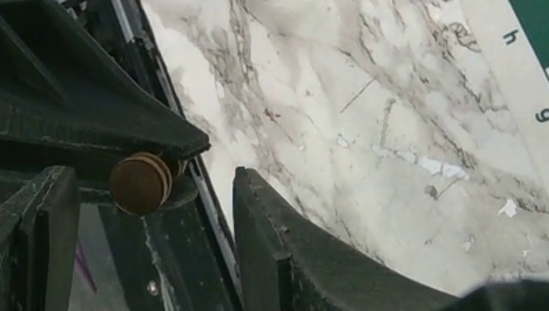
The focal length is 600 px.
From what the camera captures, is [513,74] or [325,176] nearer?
[513,74]

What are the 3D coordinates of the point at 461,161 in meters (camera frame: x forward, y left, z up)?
(0.303, -0.087, -0.002)

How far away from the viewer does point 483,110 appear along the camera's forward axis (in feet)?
0.966

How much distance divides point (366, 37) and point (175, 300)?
24.9 cm

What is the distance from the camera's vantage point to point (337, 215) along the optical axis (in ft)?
1.168

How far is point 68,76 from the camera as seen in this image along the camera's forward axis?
0.576 feet

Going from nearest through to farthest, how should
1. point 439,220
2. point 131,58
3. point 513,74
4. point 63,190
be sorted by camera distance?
point 63,190
point 513,74
point 439,220
point 131,58

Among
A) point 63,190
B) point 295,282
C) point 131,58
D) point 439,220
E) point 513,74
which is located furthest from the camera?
point 131,58

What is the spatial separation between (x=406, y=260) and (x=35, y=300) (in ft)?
0.824

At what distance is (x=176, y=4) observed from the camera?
0.459 metres

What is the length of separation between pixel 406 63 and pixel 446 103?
30mm

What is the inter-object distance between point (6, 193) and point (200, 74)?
0.954 ft

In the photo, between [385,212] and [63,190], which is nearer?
[63,190]

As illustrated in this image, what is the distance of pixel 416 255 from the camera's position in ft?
1.056

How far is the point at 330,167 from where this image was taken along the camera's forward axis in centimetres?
35.8

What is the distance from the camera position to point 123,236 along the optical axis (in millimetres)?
511

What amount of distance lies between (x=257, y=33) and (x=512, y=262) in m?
0.201

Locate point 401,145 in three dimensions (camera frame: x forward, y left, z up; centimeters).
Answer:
(32.6, -6.4, 0.6)

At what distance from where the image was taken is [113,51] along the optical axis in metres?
0.504

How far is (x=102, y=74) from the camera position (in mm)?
178

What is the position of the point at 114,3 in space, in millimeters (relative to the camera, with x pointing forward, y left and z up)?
(520, 144, 138)

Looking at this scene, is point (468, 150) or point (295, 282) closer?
point (295, 282)

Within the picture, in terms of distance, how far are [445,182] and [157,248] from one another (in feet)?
0.820
